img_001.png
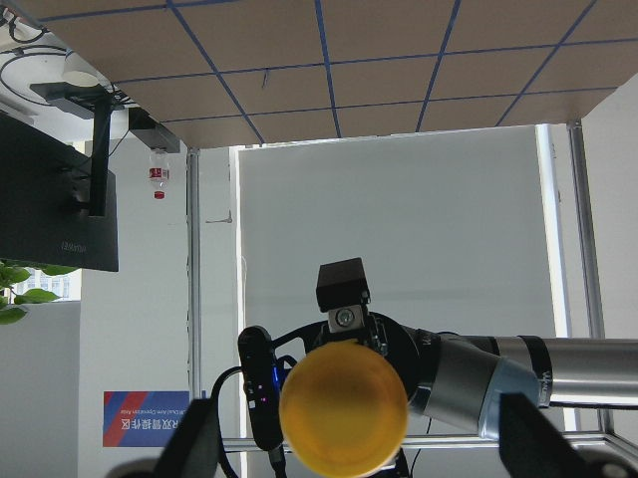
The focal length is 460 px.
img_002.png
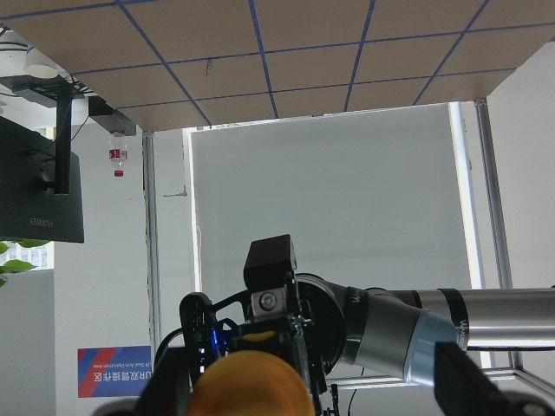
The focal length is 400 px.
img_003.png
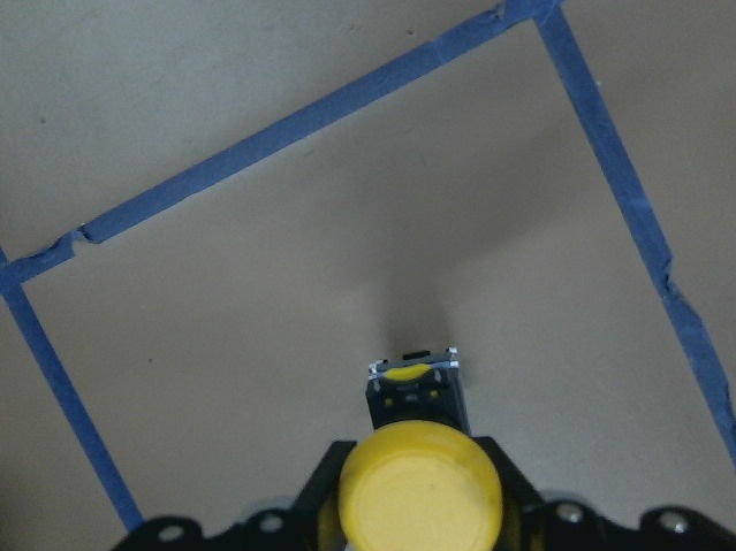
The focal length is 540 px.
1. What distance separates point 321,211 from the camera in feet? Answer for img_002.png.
8.2
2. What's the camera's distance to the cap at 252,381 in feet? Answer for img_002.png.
0.5
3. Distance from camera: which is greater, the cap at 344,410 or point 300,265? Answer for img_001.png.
point 300,265
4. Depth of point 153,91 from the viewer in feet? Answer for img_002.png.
3.7
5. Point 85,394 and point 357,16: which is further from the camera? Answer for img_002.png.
point 85,394
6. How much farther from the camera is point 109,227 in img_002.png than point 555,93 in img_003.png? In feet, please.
7.6
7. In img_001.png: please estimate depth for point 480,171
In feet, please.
8.2
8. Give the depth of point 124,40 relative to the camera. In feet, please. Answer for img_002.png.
2.8
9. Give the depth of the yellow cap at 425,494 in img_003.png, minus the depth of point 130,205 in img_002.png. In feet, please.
-7.8
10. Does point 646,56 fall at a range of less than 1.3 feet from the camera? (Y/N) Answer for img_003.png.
Y
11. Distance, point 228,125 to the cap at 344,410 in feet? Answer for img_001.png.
3.8
